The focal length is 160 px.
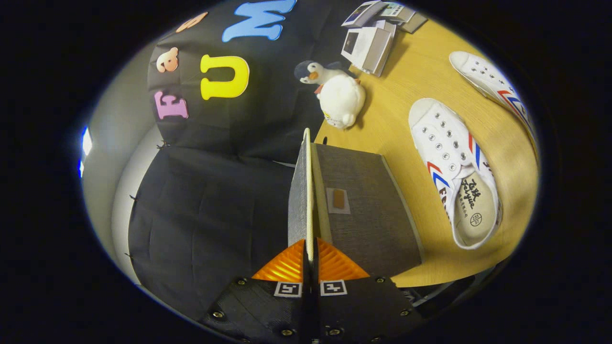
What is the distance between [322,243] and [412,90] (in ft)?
1.19

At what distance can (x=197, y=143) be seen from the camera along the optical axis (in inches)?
37.35

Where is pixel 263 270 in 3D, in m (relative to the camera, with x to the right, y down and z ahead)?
(-0.032, 0.073, 0.086)

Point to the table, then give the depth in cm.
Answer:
(406,81), 23.4 cm

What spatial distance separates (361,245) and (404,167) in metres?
0.21

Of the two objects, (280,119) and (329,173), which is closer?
(329,173)

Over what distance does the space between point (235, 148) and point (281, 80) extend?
0.65 meters

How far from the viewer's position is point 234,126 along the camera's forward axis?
2.825 feet

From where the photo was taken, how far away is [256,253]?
740 mm

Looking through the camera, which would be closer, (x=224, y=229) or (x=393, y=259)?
(x=393, y=259)

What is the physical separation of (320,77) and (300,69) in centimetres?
7.8

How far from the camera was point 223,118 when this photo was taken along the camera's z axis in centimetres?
79.9

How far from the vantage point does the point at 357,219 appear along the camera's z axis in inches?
7.47

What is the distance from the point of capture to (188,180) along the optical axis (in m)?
0.82

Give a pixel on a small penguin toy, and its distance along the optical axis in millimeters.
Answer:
[318, 73], 409 millimeters

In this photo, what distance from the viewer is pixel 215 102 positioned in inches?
27.23

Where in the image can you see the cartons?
[370,45]

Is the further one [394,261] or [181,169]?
[181,169]

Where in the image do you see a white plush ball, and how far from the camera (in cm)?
(341,100), 37.6 cm

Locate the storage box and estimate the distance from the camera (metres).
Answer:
(368, 214), 0.201 metres

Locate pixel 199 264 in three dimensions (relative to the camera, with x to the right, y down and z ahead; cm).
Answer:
(-61.0, 54.7, 56.9)

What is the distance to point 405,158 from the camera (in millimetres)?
276
